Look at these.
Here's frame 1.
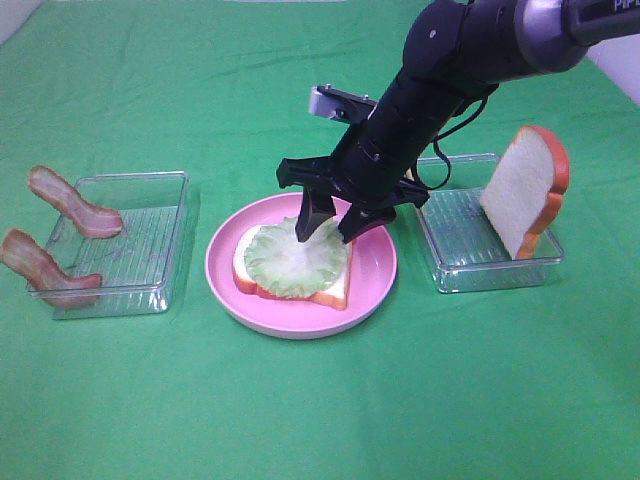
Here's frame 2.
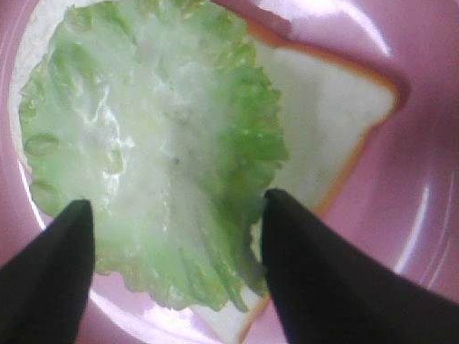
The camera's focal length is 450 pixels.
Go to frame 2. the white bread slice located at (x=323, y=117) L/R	Right.
